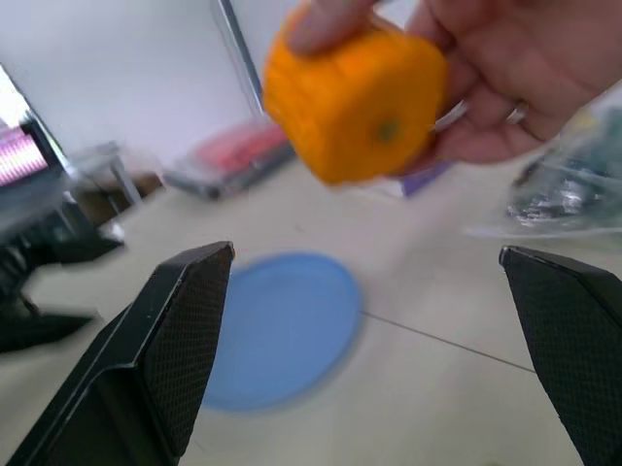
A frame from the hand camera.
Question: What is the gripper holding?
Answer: Nothing

Question: Estimate the real-world distance between the fruit at [353, 96] and point [164, 267]. Report lengths in cm.
Answer: 8.3 cm.

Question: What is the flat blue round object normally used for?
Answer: Serving or holding food

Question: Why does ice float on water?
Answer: Ice is less dense than liquid water because its molecules spread out as it freezes.

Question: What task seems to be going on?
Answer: A person is handing over or placing an orange object

